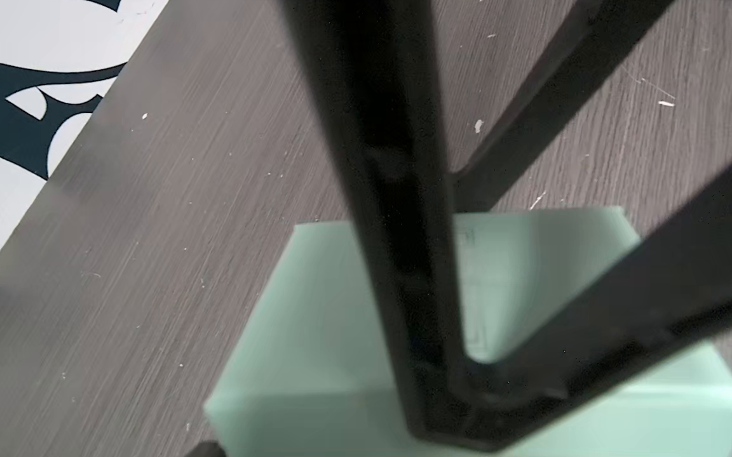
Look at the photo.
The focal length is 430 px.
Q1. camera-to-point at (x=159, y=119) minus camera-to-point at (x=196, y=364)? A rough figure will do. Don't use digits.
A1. Eighteen centimetres

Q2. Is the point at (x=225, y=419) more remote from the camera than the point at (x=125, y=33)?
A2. No

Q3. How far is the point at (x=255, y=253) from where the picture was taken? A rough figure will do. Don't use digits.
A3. Thirty-four centimetres

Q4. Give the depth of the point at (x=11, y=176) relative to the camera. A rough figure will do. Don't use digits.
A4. Fifty-four centimetres

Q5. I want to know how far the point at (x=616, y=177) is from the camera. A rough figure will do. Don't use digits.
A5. Twenty-four centimetres

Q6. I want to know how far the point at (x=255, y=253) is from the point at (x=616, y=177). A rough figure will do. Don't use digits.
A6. Twenty-five centimetres

